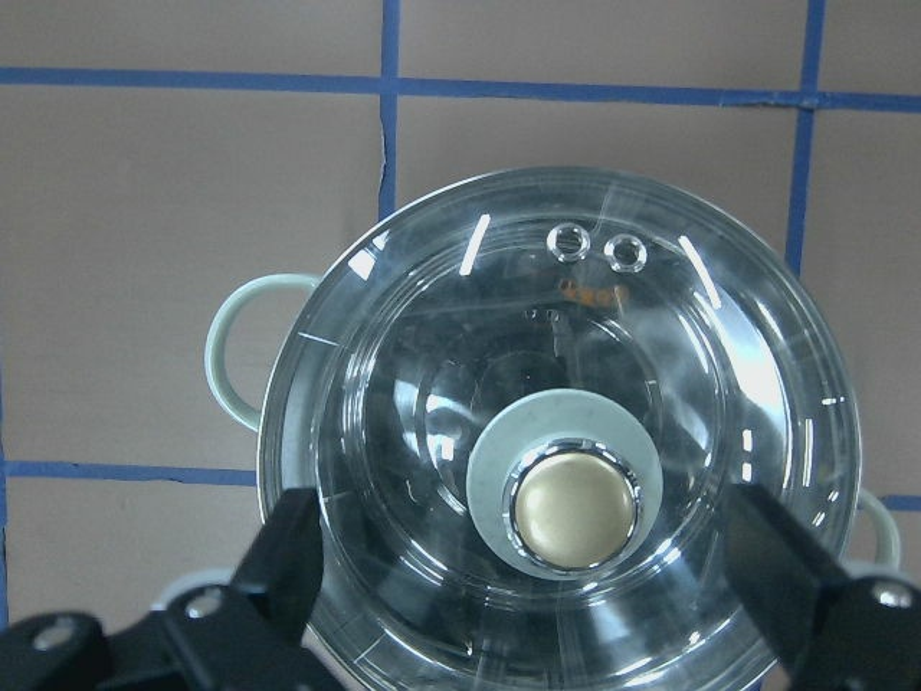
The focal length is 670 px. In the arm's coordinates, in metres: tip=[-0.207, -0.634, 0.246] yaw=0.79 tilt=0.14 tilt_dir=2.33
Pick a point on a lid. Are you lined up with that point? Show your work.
Lid: at (494, 481)
Where the gripper would land: (510, 445)
Error right in the picture ≈ -0.006 m
Error up in the picture ≈ -0.013 m
Picture right, in the arm's axes = (cos(yaw), sin(yaw)) = (cos(0.79), sin(0.79)) = (0.704, 0.710)
Picture up, in the arm's axes = (-sin(yaw), cos(yaw)) = (-0.710, 0.704)
Move = error right * picture right + error up * picture up = -0.006 * (0.704, 0.710) + (-0.013) * (-0.710, 0.704) = (0.005, -0.013) m
Target = tip + move = (-0.207, -0.634) + (0.005, -0.013) = (-0.202, -0.647) m
Distance to move = sqrt(0.005^2 + (-0.013)^2) = 0.014 m
Lined up (within 0.02 m)? 0.014 < 0.02, so yes
